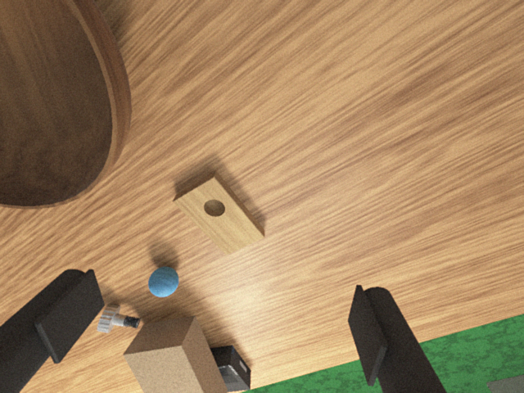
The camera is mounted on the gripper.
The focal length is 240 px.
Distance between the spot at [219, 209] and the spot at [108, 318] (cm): 19
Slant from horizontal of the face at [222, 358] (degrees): 90
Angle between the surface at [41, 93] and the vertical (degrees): 90
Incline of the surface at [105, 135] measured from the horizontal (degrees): 41
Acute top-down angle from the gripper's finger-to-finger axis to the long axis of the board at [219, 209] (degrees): 57
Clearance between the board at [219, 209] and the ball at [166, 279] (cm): 6
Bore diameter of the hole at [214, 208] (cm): 2
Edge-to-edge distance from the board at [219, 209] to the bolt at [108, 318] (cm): 15
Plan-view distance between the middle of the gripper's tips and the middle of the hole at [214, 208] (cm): 3
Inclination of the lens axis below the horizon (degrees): 57
